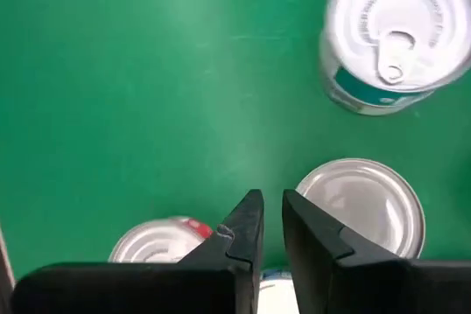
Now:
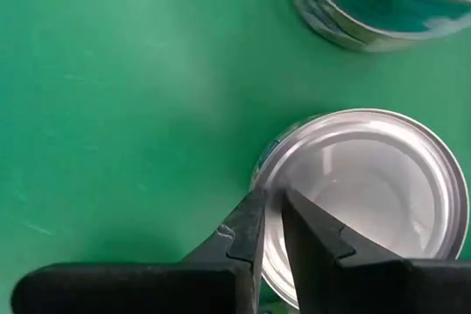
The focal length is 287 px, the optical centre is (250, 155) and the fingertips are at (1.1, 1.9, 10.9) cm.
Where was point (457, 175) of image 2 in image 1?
[418, 206]
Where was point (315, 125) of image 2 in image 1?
[324, 167]
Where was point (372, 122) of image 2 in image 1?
[362, 167]
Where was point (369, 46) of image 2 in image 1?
[364, 111]
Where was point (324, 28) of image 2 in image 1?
[335, 97]
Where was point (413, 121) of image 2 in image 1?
[389, 168]
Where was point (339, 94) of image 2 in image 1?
[343, 146]
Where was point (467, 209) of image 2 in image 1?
[424, 229]
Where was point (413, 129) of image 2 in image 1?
[390, 174]
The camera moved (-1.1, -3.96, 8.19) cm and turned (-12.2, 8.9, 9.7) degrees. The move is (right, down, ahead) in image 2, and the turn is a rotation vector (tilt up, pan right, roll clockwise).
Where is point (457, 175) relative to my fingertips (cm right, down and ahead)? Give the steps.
Same point in image 1: (418, 206)
Lens distortion: small
With the camera's turn undone = (418, 206) rotated by (12.2, -8.9, -9.7) degrees = (363, 120)
Shift in x = 363 − 457 = -94 px
Pixels from centre = 363 − 250 = 113 px
Depth = (focal length × move right − pixels from centre × move ahead) ÷ shift = (287 × (-1.1) − 113 × 8.19) ÷ (-94) = (-315.7 − 925.47) ÷ (-94) = -1241.17 ÷ (-94) = 13.2 cm
Right of the camera ≈ 9.7 cm
Down from the camera ≈ 0.9 cm
Offset = (right, down, depth) − fingertips = (9.7, 0.9, 13.2) − (1.1, 1.9, 10.9) = (8.6, -1.0, 2.3) cm
Between the fingers? no
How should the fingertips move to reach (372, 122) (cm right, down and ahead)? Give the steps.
Same point in image 1: (362, 167)
Lens distortion: small
With the camera's turn undone = (362, 167) rotated by (12.2, -8.9, -9.7) degrees = (310, 91)
Shift in x = 310 − 372 = -62 px
Pixels from centre = 310 − 250 = 60 px
Depth = (focal length × move right − pixels from centre × move ahead) ÷ shift = (287 × (-1.1) − 60 × 8.19) ÷ (-62) = (-315.7 − 491.4) ÷ (-62) = -807.1 ÷ (-62) = 13.0 cm
Right of the camera = (x − centre x) × depth ÷ focal length = (372 − 250) × 13.0 ÷ 287 = 5.5 cm
Down from the camera = (y − centre y) × depth ÷ focal length = (122 − 155) × 13.0 ÷ 287 = -1.5 cm
Offset = (right, down, depth) − fingertips = (5.5, -1.5, 13.0) − (1.1, 1.9, 10.9) = (4.4, -3.4, 2.1) cm
Between the fingers? no
